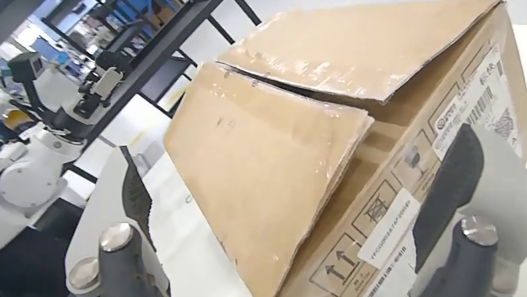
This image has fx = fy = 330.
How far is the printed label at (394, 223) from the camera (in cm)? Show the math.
True size ~ 4.9 cm
Endpoints: (368, 263), (413, 196)
Size in the image = sqrt((413 - 368)**2 + (263 - 196)**2) = 81 px
Depth = focal length * true size / size in the image = 330 * 4.9 / 81 = 20.0 cm
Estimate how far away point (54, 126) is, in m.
0.50
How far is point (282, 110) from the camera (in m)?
0.24
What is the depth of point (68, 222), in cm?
127.0
